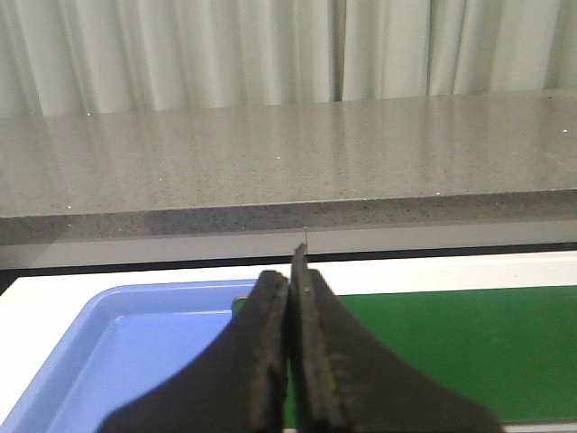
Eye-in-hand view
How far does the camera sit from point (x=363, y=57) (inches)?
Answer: 44.2 in.
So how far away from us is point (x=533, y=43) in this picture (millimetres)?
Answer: 1096 mm.
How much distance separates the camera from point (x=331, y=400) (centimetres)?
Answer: 6.3 cm.
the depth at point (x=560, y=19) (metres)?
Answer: 1.069 m.
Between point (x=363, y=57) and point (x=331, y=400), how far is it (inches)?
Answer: 44.9 in.
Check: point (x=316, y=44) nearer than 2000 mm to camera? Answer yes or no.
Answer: Yes.
